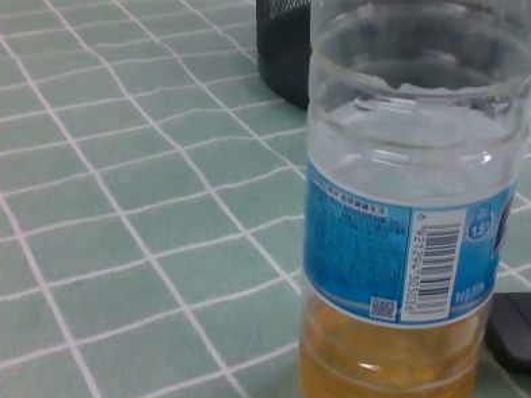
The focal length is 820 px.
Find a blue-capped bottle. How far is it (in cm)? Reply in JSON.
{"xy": [415, 183], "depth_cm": 21.7}
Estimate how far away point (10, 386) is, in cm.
30.1
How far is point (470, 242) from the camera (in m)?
0.229
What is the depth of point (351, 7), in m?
0.205
